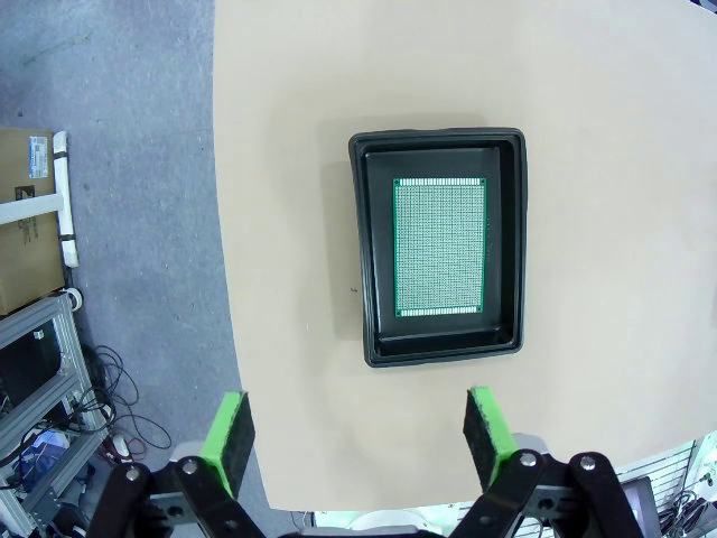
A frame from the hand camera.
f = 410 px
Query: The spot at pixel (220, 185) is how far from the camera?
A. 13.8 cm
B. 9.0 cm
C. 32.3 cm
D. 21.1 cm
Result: C
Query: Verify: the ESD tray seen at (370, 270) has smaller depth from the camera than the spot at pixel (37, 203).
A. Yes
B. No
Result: A
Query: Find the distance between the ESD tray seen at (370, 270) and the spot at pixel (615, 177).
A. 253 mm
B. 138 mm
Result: A
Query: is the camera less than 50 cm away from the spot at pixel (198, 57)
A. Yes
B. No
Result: B
